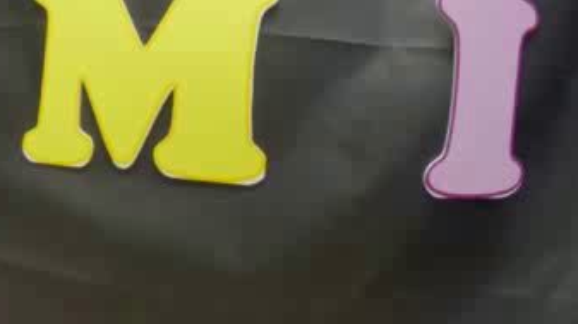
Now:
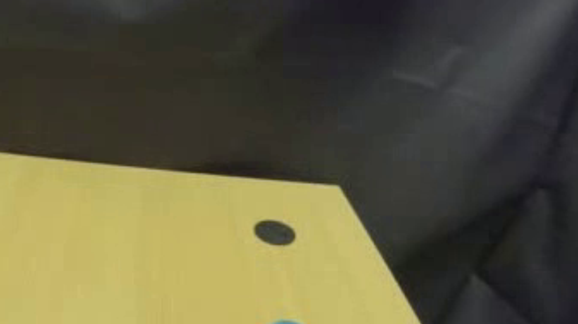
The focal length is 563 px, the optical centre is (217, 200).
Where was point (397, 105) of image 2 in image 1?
[500, 319]
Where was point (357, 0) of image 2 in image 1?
[457, 232]
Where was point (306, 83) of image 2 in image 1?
[410, 310]
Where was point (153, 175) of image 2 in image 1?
out of view
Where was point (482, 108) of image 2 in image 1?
out of view
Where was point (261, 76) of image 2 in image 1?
[367, 307]
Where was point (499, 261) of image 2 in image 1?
out of view
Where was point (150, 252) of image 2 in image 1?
out of view
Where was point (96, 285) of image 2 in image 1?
out of view
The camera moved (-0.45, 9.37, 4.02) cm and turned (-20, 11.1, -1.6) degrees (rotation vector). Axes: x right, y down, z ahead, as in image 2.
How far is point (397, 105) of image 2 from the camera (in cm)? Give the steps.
Same point in image 1: (500, 319)
Lens distortion: too large to triangulate
Depth by eye ≈ 81.7 cm
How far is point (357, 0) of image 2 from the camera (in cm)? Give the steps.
Same point in image 1: (457, 232)
Lens distortion: too large to triangulate
Depth by eye ≈ 71.3 cm
